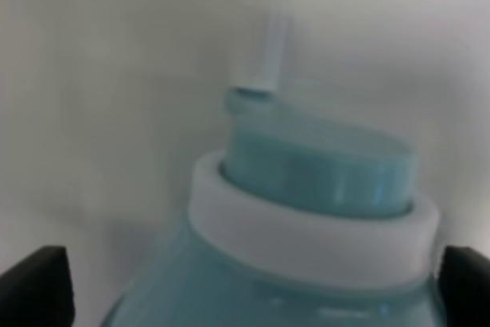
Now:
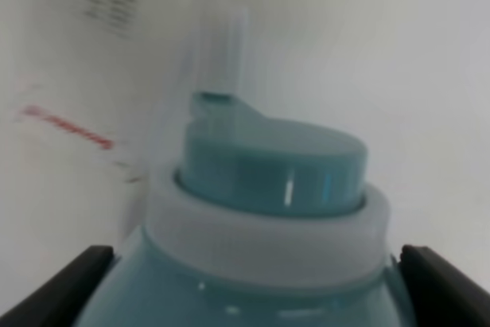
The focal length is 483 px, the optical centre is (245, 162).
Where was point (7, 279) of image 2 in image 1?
out of view
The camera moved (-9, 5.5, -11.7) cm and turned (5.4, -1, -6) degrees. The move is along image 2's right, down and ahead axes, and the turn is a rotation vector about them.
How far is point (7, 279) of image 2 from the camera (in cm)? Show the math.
In image 1: out of view, so can't triangulate
Estimated depth ≈ 30.1 cm
